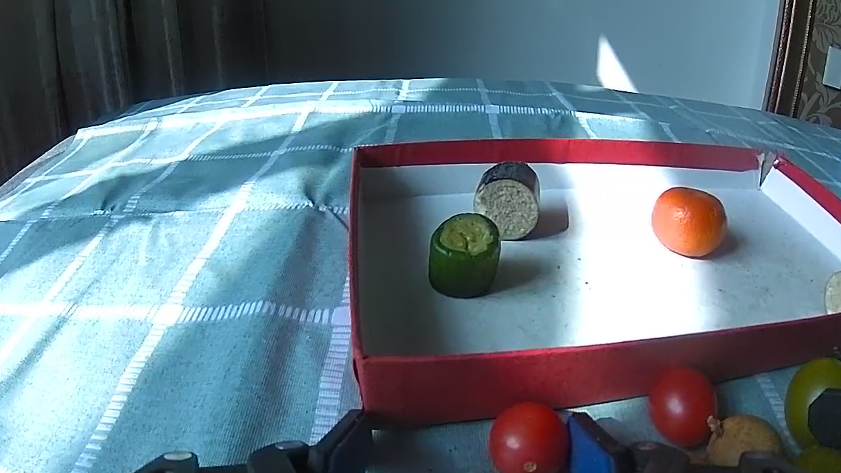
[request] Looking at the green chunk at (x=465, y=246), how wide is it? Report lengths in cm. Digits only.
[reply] 3
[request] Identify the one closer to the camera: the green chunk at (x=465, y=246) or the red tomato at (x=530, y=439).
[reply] red tomato
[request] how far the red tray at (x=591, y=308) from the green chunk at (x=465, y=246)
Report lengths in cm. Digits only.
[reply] 6
